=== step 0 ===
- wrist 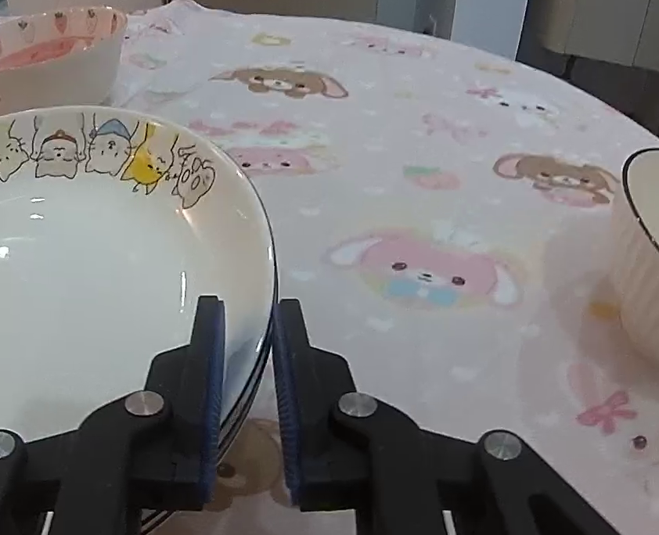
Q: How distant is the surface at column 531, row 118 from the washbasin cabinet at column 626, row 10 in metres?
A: 1.400
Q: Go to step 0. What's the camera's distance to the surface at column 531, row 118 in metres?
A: 0.326
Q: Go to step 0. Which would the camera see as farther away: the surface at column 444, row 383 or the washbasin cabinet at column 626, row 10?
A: washbasin cabinet at column 626, row 10
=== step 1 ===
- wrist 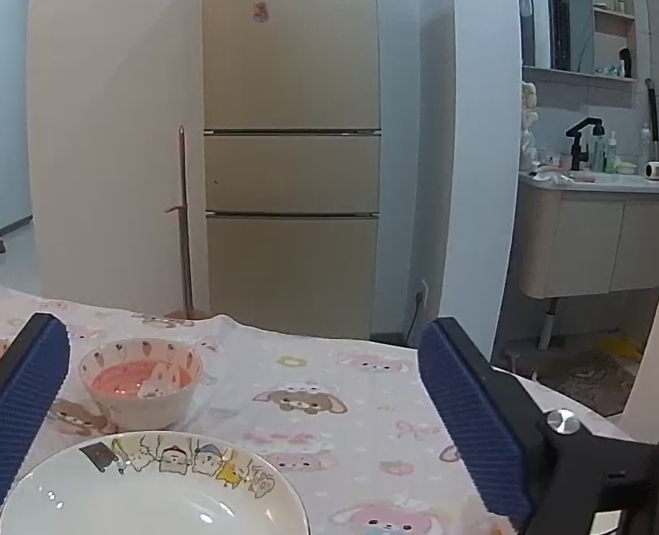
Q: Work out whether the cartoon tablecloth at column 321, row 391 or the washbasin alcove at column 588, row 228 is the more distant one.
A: washbasin alcove
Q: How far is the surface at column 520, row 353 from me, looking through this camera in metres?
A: 2.071
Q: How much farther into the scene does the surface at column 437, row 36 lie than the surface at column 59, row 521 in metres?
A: 1.252
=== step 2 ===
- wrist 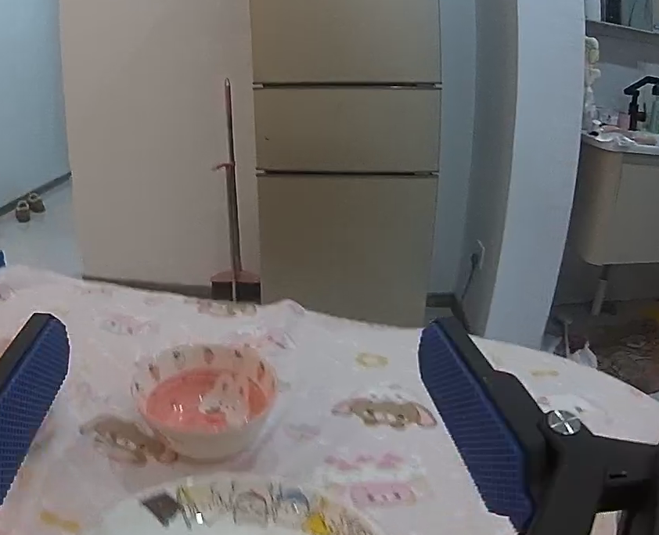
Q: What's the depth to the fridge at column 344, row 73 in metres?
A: 1.208
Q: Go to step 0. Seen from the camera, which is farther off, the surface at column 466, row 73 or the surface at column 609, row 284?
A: surface at column 466, row 73
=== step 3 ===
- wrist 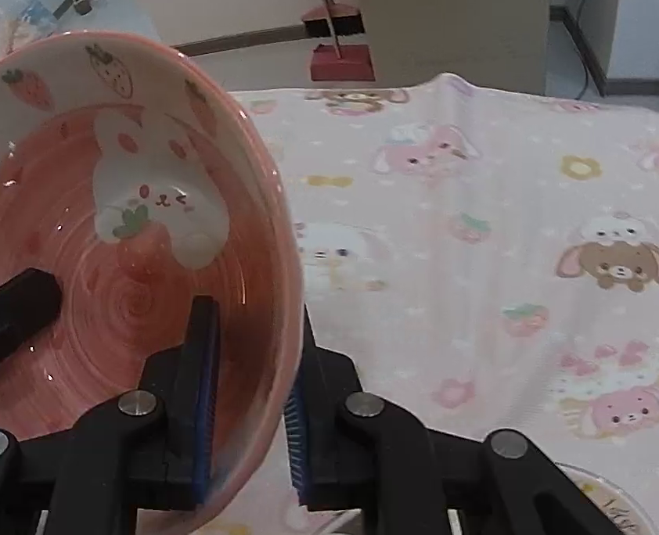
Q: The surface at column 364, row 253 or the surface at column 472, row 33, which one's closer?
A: surface at column 364, row 253
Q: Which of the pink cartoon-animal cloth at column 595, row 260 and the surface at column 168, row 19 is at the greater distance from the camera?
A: surface at column 168, row 19
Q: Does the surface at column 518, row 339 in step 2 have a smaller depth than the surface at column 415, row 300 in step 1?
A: Yes.
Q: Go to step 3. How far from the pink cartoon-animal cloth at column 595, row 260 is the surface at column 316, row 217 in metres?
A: 0.208
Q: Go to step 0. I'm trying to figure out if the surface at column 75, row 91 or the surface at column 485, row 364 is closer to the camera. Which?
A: surface at column 485, row 364
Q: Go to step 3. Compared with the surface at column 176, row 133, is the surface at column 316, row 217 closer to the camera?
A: No.
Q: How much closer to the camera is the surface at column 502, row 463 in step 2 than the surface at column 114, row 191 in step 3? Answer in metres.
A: 0.050
